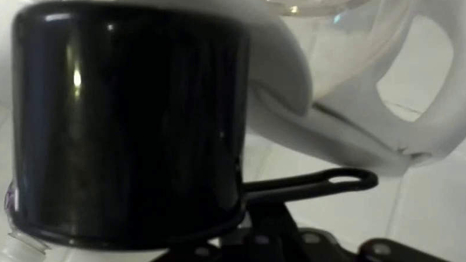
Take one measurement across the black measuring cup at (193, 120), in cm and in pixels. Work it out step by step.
True size ≈ 6.2 cm
Edges: (190, 242), (197, 13)
Apparent size = sqrt((197 - 190)^2 + (242 - 13)^2) = 229 px
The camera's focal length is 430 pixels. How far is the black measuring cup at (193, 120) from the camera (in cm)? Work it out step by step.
Depth = focal length * true size / apparent size = 430 * 6.2 / 229 = 11.6 cm
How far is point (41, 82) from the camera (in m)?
0.11
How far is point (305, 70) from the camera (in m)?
0.15
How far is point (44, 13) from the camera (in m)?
0.11
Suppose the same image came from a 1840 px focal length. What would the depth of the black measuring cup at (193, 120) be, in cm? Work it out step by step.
Depth = focal length * true size / apparent size = 1840 * 6.2 / 229 = 49.8 cm
